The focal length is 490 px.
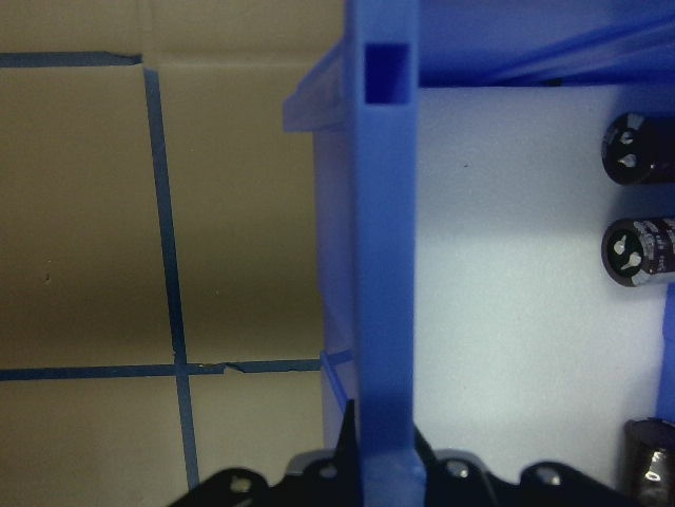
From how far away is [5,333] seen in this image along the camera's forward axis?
1.274 ft

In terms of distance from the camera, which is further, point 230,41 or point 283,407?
point 283,407

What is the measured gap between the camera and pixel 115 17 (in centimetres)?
34.1

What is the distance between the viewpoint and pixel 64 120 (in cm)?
35.5

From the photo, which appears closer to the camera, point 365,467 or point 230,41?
point 365,467

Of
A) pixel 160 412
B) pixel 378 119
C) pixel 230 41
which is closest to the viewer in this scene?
pixel 378 119

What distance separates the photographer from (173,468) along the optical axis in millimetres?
420

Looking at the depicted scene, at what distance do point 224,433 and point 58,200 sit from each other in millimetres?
229

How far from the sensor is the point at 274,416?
41.4 cm

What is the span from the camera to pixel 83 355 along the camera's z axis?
39.5cm

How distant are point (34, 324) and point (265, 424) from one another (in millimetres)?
202

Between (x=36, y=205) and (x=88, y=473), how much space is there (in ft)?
0.76

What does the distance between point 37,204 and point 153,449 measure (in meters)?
0.22

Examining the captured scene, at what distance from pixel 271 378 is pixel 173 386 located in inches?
3.19

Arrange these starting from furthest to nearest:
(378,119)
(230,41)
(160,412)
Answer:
(160,412), (230,41), (378,119)

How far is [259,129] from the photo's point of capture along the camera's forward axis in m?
0.36

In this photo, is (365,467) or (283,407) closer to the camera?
(365,467)

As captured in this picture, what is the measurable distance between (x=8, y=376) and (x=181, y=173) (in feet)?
0.73

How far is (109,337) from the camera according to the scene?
392mm

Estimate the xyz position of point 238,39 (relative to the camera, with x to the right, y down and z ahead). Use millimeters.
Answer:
(-73, -152, 348)

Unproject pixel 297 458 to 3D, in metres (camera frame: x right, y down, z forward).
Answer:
(-0.011, 0.051, 0.120)

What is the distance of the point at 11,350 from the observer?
39.1 cm

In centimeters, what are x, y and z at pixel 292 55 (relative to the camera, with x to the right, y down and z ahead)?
(-3.5, -14.2, 35.2)
